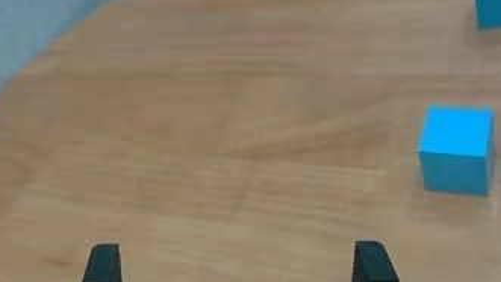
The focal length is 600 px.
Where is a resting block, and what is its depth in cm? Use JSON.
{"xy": [456, 149], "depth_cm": 27.7}
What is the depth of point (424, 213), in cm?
29.4
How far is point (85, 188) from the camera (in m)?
0.398
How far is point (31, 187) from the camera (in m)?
0.418
